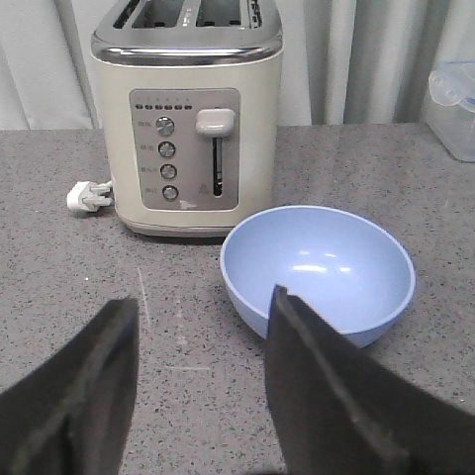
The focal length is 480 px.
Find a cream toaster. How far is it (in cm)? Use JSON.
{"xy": [189, 68], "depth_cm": 34.3}
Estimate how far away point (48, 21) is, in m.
0.573
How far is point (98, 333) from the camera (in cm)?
9.4
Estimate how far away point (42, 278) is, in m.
0.417
